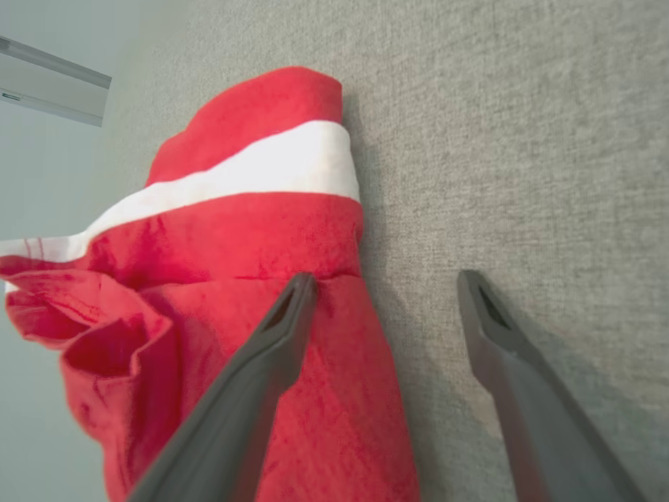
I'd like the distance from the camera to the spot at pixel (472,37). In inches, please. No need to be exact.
Roughly 4in
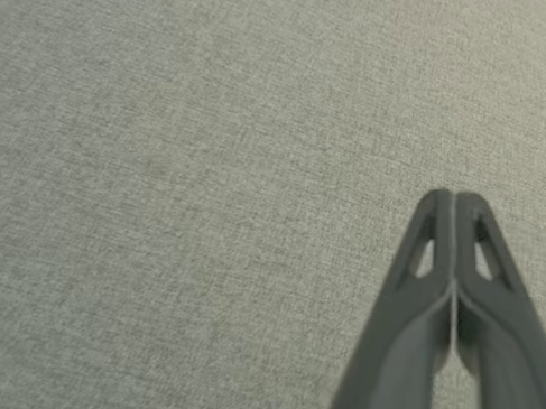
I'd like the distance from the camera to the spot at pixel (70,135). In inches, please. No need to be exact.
Roughly 8in
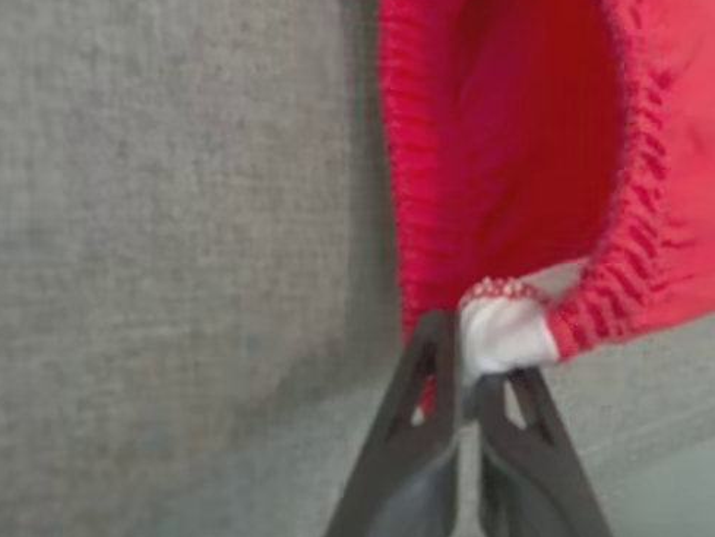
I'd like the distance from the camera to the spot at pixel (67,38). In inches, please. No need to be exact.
Roughly 4in
